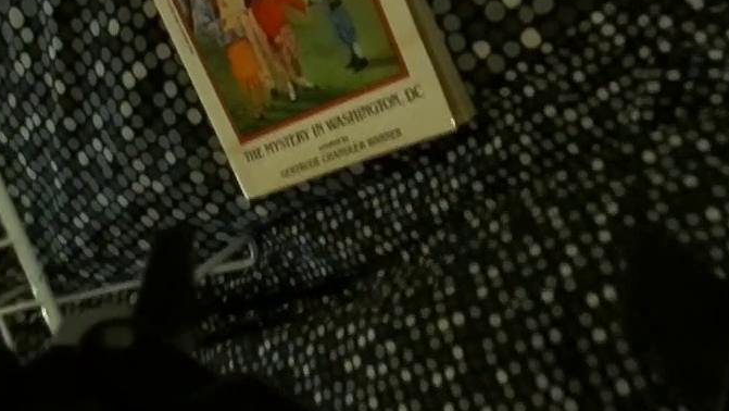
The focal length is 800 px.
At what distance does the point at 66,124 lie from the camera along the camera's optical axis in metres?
0.46

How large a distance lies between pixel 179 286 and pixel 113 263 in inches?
16.51

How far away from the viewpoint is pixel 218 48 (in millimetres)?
401

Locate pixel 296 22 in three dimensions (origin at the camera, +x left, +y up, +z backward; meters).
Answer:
(0.033, 0.088, -0.380)

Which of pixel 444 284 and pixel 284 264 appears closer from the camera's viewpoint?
pixel 444 284

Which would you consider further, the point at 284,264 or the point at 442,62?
the point at 284,264

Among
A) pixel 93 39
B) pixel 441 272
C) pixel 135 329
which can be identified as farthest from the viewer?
pixel 93 39

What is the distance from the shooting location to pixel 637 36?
1.143ft

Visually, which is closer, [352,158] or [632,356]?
[632,356]

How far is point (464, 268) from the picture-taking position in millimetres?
336

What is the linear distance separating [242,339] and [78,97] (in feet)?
0.59

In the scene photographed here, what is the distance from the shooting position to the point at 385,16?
1.185 feet

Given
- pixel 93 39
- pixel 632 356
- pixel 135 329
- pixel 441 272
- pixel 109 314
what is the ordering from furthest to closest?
pixel 109 314 → pixel 93 39 → pixel 441 272 → pixel 632 356 → pixel 135 329

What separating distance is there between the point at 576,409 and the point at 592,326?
1.14 inches

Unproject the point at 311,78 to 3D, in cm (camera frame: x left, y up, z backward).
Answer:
(2.6, 6.2, -38.8)

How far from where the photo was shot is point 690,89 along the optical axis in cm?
34.7

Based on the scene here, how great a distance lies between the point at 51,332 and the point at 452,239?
0.35m

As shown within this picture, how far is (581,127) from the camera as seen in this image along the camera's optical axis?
372 mm

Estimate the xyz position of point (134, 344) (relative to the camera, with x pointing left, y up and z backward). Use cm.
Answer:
(3.3, -2.0, -11.1)

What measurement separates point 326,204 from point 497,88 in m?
0.12

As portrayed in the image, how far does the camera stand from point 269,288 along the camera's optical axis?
490 millimetres

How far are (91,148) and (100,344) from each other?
0.38 meters

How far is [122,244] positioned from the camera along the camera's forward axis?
0.51 meters
